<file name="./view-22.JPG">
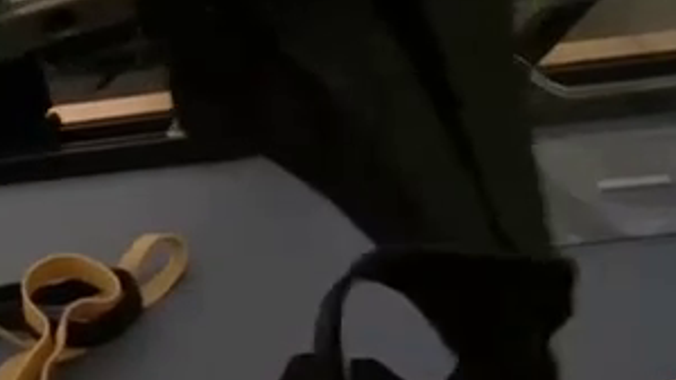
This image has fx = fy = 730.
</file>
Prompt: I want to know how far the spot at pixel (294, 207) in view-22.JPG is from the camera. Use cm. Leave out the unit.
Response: 45.1

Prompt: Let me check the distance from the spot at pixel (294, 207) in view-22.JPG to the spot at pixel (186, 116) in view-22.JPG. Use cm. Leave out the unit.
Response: 31.1

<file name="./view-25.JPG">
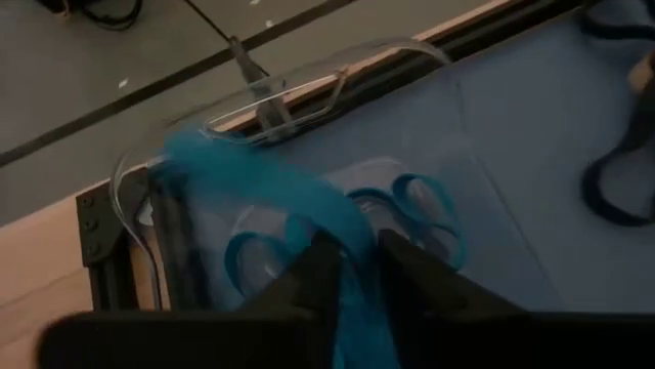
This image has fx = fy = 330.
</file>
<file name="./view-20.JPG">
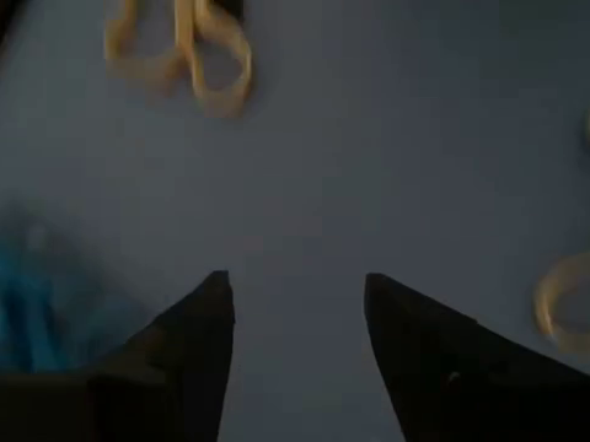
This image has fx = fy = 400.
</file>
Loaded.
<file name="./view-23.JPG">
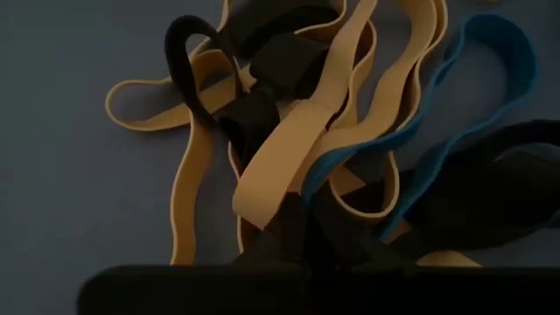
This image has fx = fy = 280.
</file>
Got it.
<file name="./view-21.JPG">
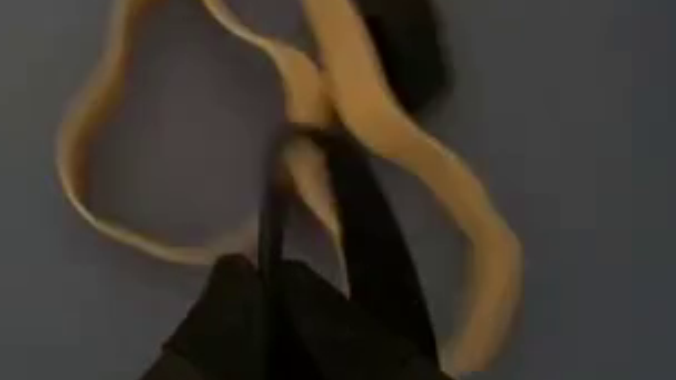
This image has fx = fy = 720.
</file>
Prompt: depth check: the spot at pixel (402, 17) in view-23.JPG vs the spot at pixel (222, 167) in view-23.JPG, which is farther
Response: spot at pixel (402, 17) in view-23.JPG

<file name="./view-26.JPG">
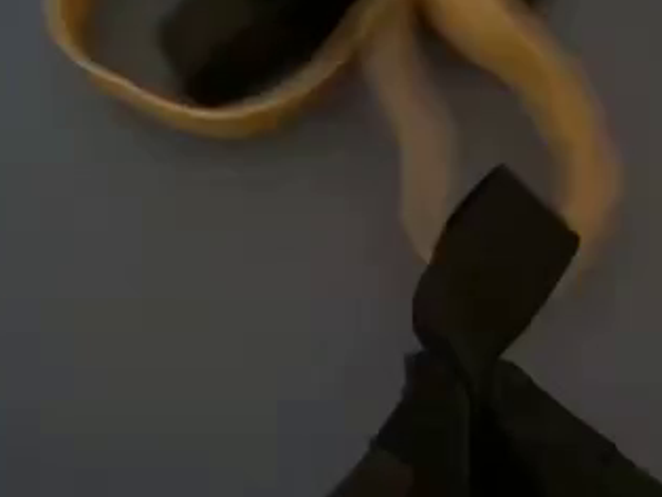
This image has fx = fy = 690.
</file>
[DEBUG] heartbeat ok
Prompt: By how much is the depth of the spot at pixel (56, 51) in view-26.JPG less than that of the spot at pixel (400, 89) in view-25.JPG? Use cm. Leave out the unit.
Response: 8.0

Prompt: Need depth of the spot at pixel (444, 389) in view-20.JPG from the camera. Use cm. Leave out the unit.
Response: 7.1

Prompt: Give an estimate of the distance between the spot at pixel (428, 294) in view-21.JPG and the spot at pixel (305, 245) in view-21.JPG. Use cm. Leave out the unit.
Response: 3.6

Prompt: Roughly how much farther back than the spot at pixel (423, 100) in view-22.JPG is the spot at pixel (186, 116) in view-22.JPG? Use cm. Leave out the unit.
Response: 2.9

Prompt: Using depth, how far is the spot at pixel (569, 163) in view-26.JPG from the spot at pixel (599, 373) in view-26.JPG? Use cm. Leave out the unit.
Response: 5.3

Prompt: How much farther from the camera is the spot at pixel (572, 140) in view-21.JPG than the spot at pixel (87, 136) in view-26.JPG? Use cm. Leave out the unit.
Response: 3.4

